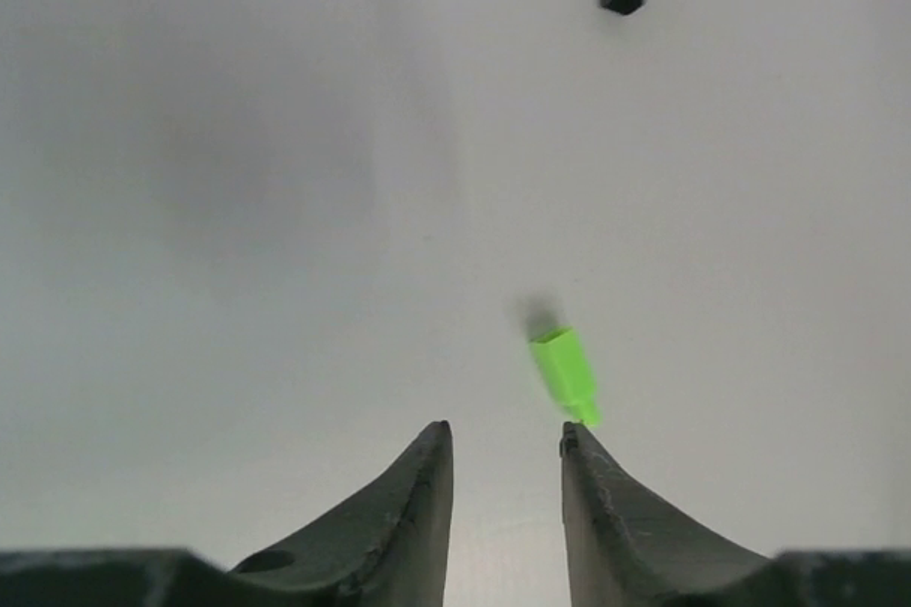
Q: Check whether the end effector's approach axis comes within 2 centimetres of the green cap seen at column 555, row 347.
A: No.
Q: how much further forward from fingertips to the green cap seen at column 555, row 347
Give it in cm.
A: ~5.9 centimetres.
